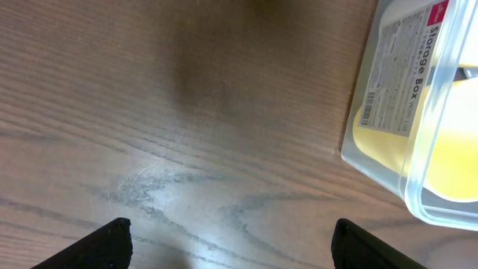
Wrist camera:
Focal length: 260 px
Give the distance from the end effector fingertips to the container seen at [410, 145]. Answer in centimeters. The container is 10.7cm away.
